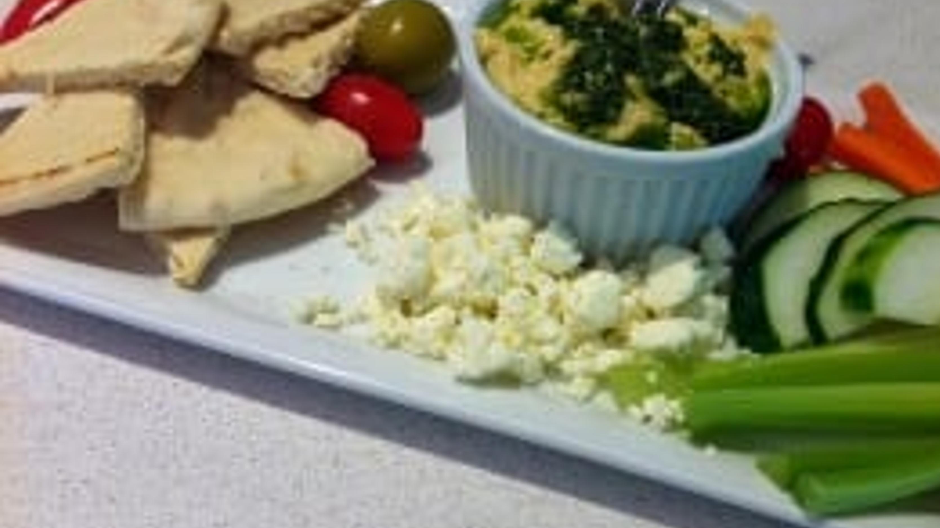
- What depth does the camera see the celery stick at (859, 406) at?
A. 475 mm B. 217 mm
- A
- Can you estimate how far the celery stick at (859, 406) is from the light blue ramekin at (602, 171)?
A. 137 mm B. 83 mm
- B
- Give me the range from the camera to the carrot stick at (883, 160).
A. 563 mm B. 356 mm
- A
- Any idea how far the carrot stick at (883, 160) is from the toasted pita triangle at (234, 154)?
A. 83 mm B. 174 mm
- B
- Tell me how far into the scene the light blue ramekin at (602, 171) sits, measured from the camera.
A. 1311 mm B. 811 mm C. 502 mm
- C
